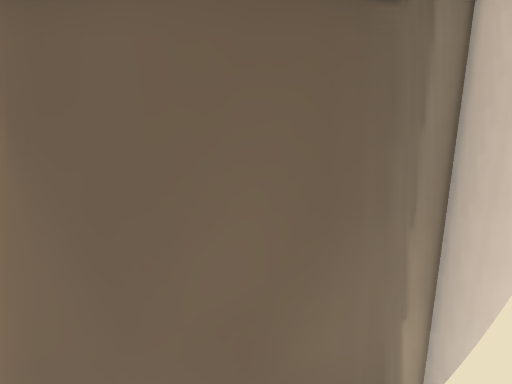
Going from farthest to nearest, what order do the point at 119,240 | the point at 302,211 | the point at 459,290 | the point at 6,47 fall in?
the point at 459,290 > the point at 302,211 > the point at 119,240 > the point at 6,47

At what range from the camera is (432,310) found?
0.159m

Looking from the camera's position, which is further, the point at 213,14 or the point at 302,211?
the point at 302,211

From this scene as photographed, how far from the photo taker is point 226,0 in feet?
0.247

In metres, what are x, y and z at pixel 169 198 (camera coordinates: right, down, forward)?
(-0.029, 0.002, 0.086)

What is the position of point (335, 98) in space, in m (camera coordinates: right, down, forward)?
(0.030, -0.035, 0.096)

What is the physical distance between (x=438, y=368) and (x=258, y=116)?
19.7 cm

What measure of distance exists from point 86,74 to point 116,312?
0.077 meters

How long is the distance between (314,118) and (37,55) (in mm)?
83

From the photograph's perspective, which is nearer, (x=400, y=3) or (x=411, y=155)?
(x=400, y=3)

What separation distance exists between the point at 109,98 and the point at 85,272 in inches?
2.17

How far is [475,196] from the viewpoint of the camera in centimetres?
12.2

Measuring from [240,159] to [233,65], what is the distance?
3.0cm

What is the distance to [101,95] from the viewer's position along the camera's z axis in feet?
0.235

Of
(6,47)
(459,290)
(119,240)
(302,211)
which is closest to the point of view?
(6,47)

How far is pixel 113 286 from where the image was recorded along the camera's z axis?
8.7 cm

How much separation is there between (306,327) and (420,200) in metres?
0.084

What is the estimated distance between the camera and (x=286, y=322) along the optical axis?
119mm

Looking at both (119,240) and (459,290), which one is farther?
(459,290)

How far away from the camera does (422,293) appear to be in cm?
15.0

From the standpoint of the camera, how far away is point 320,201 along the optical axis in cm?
10.7

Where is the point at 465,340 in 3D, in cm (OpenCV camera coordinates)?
(11.7, 8.3, 14.3)

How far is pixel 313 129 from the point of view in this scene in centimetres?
9.7
